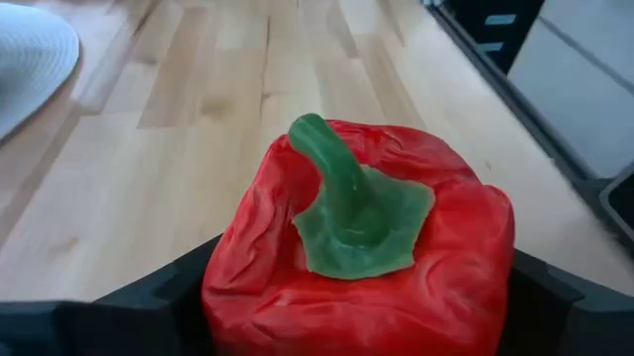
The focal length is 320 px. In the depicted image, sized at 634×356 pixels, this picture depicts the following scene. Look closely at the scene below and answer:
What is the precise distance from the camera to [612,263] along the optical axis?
175mm

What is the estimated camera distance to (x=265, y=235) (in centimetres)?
7.3

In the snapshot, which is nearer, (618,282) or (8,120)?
(618,282)

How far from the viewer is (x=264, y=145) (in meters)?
0.23

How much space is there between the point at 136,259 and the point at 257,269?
0.13 metres

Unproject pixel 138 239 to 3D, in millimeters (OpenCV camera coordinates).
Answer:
(-101, 32, 177)

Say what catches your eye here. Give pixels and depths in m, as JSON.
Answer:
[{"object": "red toy pepper", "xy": [362, 246], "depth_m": 0.072}]

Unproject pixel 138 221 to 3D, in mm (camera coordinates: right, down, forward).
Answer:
(-105, 23, 185)

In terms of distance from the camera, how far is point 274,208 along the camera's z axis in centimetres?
7.6

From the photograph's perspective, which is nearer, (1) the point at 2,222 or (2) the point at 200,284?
(2) the point at 200,284

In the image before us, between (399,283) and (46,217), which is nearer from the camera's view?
(399,283)

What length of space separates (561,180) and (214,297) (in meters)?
0.24

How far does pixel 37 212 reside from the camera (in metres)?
0.19

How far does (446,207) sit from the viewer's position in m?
0.07

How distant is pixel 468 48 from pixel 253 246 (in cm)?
34.6

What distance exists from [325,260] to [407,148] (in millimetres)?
38

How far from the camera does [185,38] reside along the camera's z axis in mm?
335

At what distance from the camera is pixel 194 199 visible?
0.20 m
